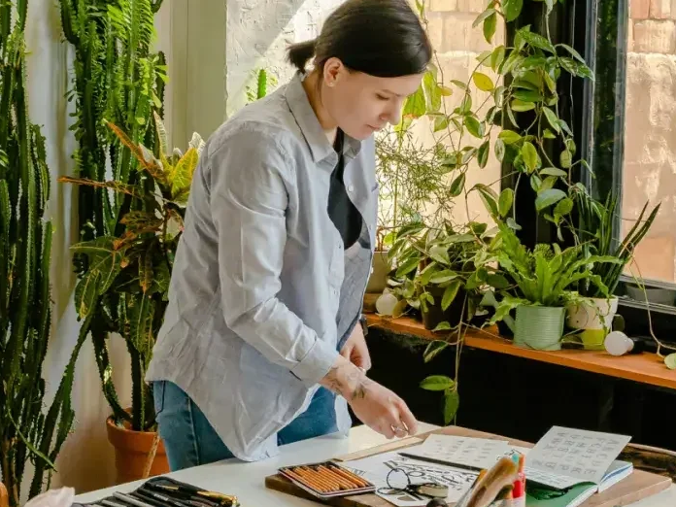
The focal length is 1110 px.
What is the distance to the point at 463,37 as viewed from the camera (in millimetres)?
3454

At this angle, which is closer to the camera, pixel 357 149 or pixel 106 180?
pixel 357 149

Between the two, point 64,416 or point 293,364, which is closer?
point 293,364

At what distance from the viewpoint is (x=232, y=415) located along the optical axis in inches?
76.8

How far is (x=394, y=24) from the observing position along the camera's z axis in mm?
1886

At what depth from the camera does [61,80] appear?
323cm

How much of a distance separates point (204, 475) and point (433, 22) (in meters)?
2.05

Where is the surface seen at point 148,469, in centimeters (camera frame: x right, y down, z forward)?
(-54, 61, 314)

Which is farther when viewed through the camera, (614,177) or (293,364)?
(614,177)

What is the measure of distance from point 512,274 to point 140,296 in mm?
1033

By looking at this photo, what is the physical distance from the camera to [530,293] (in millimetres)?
2929

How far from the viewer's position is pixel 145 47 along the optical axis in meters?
3.21

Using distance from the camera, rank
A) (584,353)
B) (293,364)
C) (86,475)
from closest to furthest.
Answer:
(293,364) < (584,353) < (86,475)

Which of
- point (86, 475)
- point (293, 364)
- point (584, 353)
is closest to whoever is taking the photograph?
point (293, 364)

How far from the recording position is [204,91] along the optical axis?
11.4 feet

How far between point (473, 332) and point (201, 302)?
1.27 m

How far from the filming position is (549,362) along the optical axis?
2.91m

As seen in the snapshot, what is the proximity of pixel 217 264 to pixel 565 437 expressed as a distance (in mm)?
696

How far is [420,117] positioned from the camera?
3280 millimetres

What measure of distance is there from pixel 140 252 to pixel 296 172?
1.18 meters

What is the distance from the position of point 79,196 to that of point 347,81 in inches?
61.6

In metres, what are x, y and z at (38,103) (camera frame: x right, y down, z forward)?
(-0.86, -0.43, 3.18)

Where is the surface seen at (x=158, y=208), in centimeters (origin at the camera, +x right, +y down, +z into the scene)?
(-50, -13, 311)
